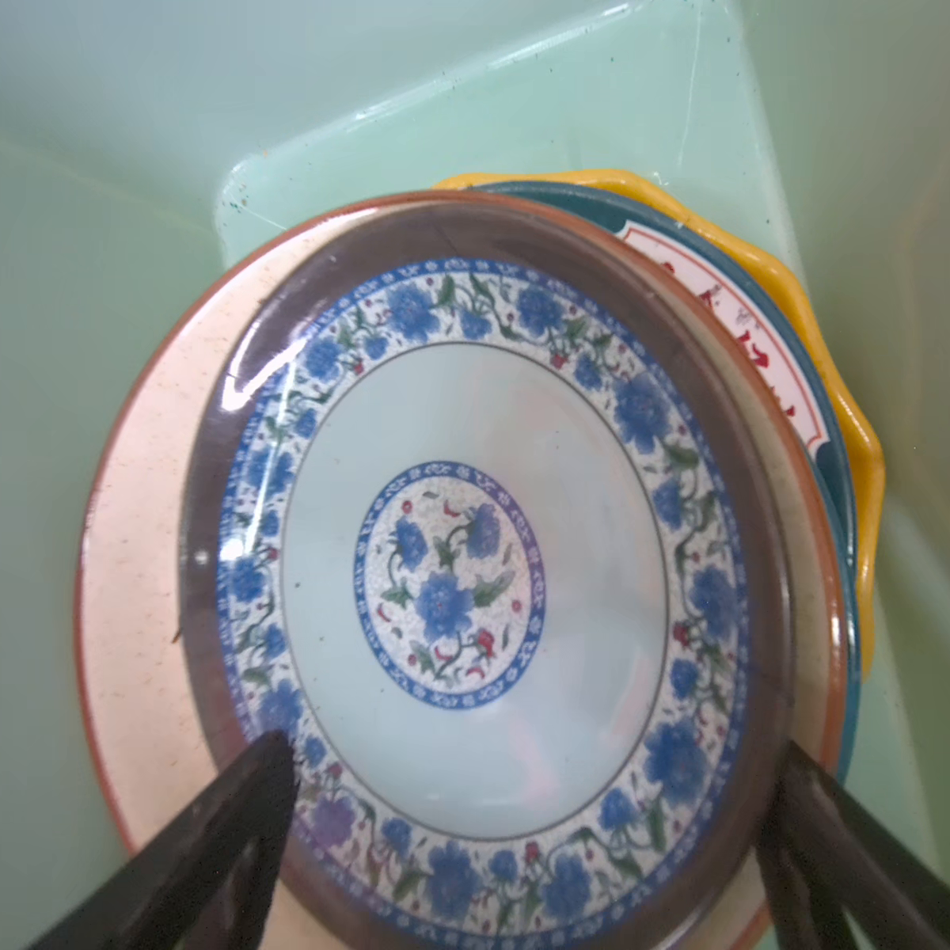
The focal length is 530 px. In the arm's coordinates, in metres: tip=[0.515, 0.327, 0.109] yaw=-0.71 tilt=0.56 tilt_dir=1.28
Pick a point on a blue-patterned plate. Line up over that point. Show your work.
Blue-patterned plate: pixel (484, 595)
Spot straight below the gripper: (546, 684)
Offset right in the picture ≈ -0.016 m
Offset up in the picture ≈ 0.020 m
Picture right, in the arm's axes = (cos(yaw), sin(yaw)) = (cos(-0.71), sin(-0.71)) = (0.758, -0.652)
Picture up, in the arm's axes = (-sin(yaw), cos(yaw)) = (0.652, 0.758)
Move = offset right * picture right + offset up * picture up = -0.016 * (0.758, -0.652) + 0.020 * (0.652, 0.758) = (0.001, 0.026) m
New position = tip + move = (0.515, 0.327) + (0.001, 0.026) = (0.516, 0.353) m
Distance to move = sqrt(0.001^2 + 0.026^2) = 0.026 m
Lined up already (within 0.02 m)? 0.026 >= 0.02, so no
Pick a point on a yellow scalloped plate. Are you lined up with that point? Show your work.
Yellow scalloped plate: pixel (864, 450)
Spot straight below the gripper: (546, 684)
Offset right in the picture ≈ 0.077 m
Offset up in the picture ≈ 0.053 m
Picture right, in the arm's axes = (cos(yaw), sin(yaw)) = (cos(-0.71), sin(-0.71)) = (0.758, -0.652)
Picture up, in the arm's axes = (-sin(yaw), cos(yaw)) = (0.652, 0.758)
Move = offset right * picture right + offset up * picture up = 0.077 * (0.758, -0.652) + 0.053 * (0.652, 0.758) = (0.093, -0.010) m
New position = tip + move = (0.515, 0.327) + (0.093, -0.010) = (0.608, 0.317) m
Distance to move = sqrt(0.093^2 + (-0.010)^2) = 0.094 m
Lined up (within 0.02 m)? 0.094 >= 0.02, so no
